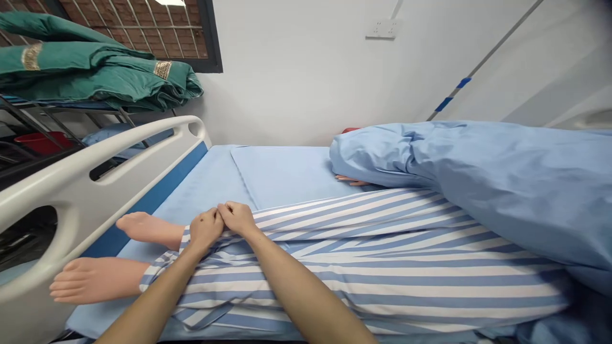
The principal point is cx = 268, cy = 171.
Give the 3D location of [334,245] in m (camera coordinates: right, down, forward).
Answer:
(0.174, 0.257, 0.388)

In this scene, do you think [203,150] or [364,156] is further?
[203,150]

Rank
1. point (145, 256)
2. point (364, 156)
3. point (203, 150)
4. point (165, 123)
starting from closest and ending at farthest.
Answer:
point (145, 256) < point (364, 156) < point (165, 123) < point (203, 150)

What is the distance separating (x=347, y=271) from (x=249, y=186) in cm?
42.3

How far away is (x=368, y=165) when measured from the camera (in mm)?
512

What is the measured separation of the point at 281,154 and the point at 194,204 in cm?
52.8

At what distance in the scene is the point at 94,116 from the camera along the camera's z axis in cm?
130.9

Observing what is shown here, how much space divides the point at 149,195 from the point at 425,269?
0.692 metres

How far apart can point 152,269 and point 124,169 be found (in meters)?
0.312

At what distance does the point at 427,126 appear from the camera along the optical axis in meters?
0.477

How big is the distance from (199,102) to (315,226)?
1.393m

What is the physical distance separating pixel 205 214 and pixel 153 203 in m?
0.242

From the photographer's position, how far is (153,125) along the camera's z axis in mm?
511

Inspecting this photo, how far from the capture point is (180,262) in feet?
0.847

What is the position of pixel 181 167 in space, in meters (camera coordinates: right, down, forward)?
(-0.359, -0.024, 0.616)

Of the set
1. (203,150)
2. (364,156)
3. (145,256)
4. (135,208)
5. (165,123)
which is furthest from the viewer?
(203,150)

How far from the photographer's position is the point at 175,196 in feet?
1.813

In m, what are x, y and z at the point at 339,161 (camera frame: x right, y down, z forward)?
(0.297, -0.056, 0.615)

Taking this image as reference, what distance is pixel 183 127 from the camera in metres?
0.635

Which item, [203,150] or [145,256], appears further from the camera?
[203,150]

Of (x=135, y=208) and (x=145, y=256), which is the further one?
(x=135, y=208)

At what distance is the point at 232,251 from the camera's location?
377mm

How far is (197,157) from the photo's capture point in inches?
30.02
